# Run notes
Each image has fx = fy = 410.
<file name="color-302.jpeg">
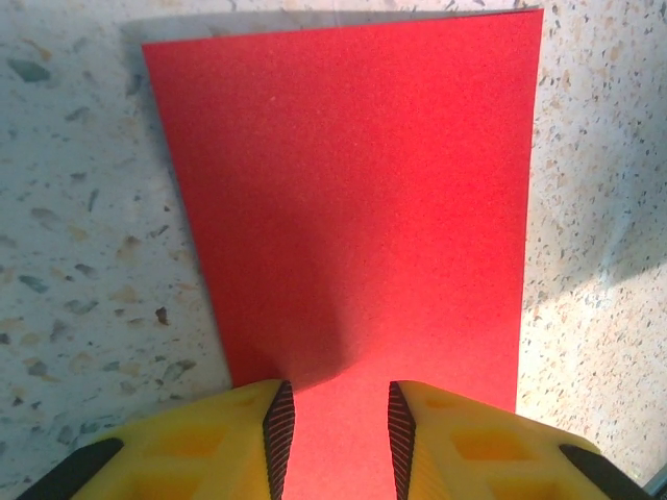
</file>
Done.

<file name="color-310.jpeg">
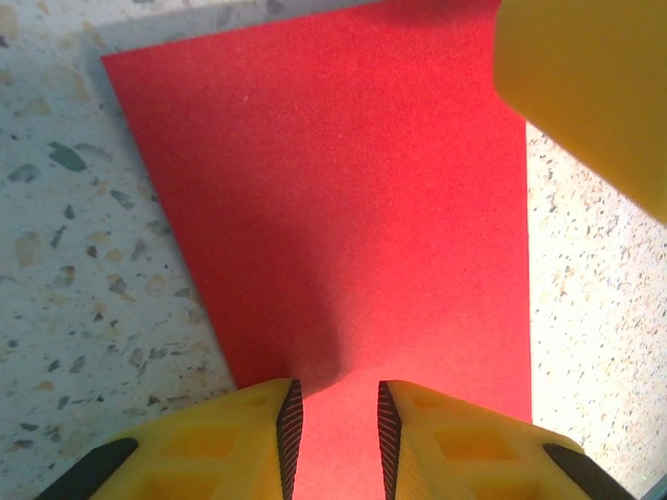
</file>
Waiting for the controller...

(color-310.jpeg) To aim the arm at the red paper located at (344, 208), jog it 0.1cm to the right and 4.1cm up.
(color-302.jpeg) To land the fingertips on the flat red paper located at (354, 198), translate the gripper 0.3cm to the right, 4.3cm up and 1.5cm forward.
